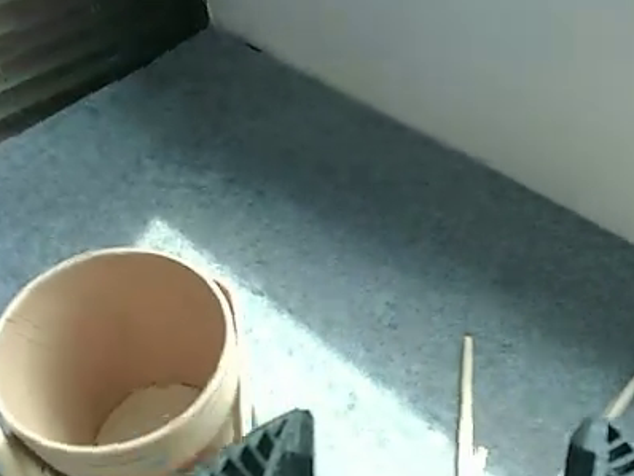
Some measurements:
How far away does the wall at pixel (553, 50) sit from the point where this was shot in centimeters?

43.0 cm

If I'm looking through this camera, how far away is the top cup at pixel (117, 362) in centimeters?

28.2 cm

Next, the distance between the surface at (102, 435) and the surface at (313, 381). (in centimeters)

15.1 cm

